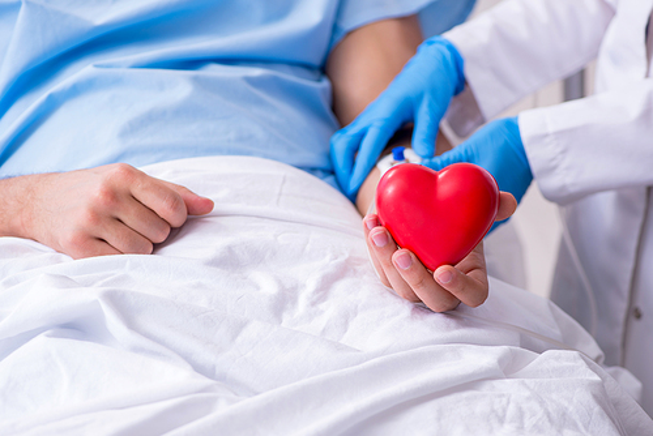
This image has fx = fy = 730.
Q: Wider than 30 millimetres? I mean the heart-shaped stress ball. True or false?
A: True.
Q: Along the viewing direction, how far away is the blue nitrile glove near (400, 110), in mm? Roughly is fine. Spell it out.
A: Seven hundred thirty-nine millimetres.
